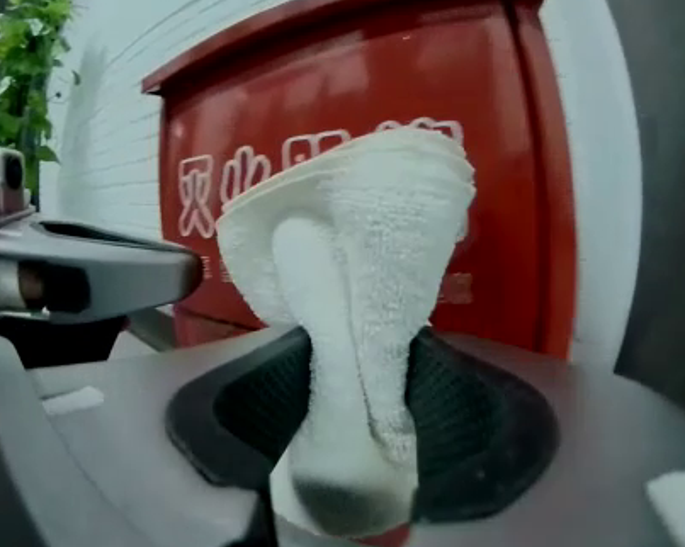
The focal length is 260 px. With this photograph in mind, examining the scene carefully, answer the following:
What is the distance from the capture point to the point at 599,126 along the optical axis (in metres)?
0.215

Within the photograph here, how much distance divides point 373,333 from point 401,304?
0.014 meters

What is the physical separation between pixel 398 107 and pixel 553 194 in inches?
3.77

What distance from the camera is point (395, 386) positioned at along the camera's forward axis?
9.5 centimetres

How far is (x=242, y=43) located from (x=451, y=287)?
22.5 cm

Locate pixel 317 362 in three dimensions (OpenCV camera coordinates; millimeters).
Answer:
(-10, 34, 99)

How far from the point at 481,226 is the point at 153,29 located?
105.8cm

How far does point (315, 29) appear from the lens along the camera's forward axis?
4.79 inches

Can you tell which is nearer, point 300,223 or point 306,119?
point 300,223

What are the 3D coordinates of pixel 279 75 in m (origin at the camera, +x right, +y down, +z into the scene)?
(-0.047, -0.132, 0.140)

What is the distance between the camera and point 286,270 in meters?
0.105

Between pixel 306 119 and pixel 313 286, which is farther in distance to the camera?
pixel 306 119

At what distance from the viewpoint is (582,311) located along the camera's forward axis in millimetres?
307

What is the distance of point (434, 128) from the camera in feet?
0.371

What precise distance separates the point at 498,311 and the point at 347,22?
199mm

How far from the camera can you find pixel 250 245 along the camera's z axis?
0.359 feet

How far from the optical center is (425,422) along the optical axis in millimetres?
88

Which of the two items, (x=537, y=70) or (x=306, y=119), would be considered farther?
(x=306, y=119)

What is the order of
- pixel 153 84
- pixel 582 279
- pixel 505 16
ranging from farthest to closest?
pixel 582 279 → pixel 153 84 → pixel 505 16

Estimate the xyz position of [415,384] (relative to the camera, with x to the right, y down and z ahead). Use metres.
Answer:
(0.025, 0.041, 0.092)

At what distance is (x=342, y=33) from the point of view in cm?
11.6

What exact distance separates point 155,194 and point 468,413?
0.795 meters

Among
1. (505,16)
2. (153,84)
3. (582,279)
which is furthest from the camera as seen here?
(582,279)
